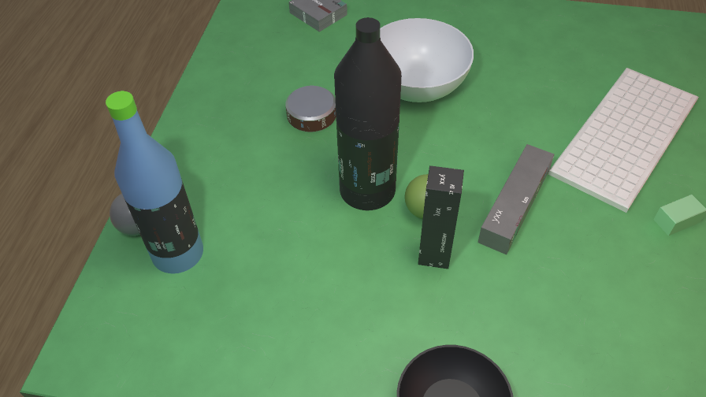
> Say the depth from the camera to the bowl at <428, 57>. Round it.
124 centimetres
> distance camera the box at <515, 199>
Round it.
100 centimetres
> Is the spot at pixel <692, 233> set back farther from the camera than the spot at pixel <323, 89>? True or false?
false
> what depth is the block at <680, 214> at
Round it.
99 centimetres
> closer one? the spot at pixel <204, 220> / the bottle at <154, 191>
the bottle at <154, 191>
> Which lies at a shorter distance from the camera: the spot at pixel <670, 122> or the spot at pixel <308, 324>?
the spot at pixel <308, 324>
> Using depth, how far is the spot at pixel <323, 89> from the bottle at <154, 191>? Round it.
42 centimetres
